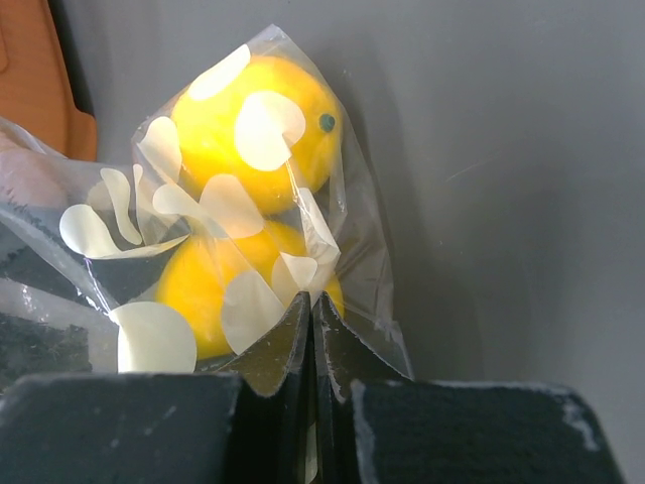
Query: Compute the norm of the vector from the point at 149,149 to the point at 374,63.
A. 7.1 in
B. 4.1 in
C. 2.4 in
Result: B
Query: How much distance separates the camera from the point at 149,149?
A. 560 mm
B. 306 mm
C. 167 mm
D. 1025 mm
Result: C
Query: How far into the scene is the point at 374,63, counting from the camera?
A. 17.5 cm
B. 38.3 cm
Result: A
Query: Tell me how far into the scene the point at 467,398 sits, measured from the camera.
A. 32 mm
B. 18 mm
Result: A
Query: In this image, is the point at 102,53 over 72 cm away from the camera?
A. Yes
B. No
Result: B
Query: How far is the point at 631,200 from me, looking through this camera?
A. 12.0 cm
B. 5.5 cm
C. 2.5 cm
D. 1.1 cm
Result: A
